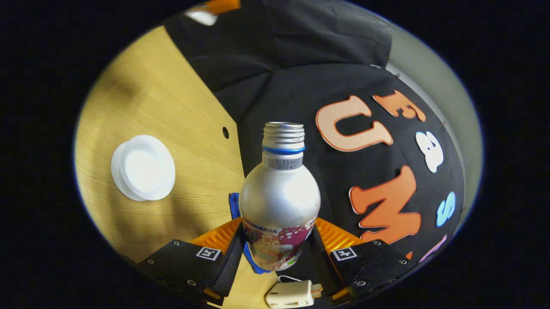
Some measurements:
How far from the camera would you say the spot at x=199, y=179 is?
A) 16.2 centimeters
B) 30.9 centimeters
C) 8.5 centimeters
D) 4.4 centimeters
B
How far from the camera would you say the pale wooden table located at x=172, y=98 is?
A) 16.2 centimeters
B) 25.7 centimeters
B
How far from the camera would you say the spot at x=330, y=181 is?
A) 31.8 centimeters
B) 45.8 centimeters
B
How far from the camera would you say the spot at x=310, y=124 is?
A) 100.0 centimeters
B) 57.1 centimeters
B
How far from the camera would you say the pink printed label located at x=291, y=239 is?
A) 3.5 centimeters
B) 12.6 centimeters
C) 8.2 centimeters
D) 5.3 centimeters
C
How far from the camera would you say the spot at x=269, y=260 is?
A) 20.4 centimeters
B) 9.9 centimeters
B
